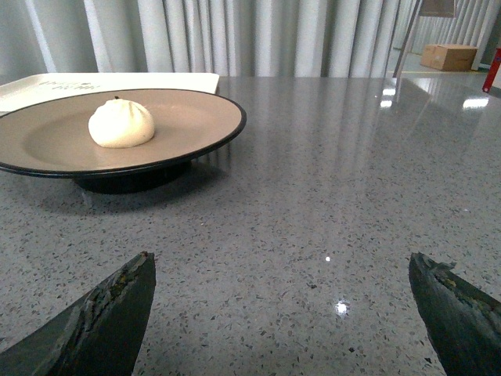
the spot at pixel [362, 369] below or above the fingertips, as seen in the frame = below
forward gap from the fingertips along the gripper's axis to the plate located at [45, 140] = 0.197 m
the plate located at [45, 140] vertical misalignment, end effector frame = down 0.033 m
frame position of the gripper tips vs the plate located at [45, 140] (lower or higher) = lower
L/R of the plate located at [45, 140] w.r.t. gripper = left
